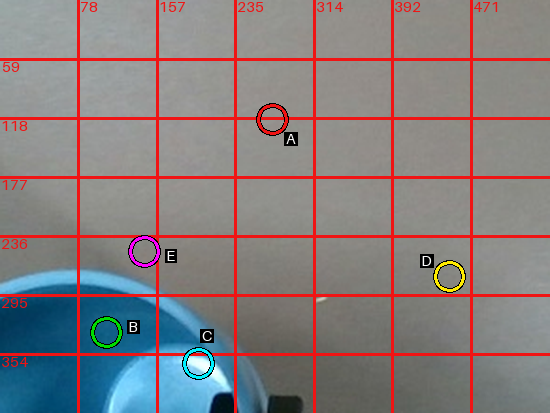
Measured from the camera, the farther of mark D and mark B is mark D.
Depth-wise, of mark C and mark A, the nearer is mark C.
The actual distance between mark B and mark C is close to 3.4 cm.
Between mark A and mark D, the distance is 9.6 cm.
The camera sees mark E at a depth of 28.2 cm.
